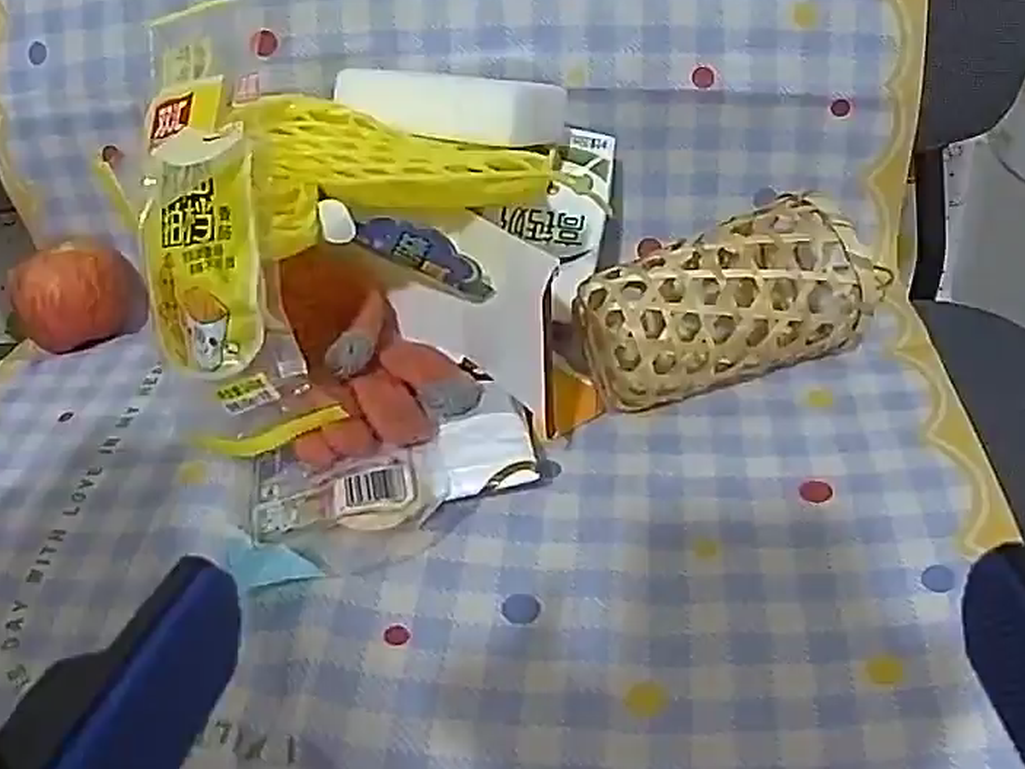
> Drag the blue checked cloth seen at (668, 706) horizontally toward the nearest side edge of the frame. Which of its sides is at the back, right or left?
left
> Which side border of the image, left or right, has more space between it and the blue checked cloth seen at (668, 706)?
left
